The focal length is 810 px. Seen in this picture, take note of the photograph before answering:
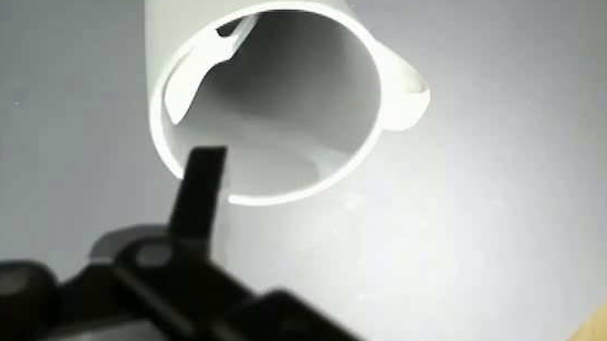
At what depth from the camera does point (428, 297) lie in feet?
1.839

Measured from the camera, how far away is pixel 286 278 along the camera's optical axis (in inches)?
20.38

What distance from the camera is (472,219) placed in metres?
0.523

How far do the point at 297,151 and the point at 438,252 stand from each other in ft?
0.800

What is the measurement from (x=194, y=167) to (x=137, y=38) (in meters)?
0.258

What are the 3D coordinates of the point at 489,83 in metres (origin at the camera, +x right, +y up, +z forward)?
(0.105, 0.050, 0.457)

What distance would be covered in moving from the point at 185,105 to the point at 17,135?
166mm

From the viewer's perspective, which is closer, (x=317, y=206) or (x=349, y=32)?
(x=349, y=32)

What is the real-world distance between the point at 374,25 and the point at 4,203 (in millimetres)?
216

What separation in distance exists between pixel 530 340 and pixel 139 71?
37.3cm

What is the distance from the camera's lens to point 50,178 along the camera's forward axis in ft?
1.404

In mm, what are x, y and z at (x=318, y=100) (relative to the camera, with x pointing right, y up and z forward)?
(6, 28, 327)

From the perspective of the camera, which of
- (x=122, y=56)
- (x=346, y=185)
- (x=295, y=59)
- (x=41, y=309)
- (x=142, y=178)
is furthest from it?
(x=346, y=185)

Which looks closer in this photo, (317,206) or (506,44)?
(506,44)

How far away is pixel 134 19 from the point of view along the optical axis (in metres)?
0.382

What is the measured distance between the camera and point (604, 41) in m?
0.458

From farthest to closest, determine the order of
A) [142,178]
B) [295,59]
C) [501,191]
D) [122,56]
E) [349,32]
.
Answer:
[501,191] → [142,178] → [122,56] → [295,59] → [349,32]

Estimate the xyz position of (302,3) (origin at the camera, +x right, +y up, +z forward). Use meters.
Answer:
(0.000, 0.053, 0.251)

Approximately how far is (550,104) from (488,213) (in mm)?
85

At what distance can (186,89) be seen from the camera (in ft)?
0.909

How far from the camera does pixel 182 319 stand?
103 mm

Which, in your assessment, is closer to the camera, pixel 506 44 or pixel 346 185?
pixel 506 44

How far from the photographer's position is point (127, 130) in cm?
42.1
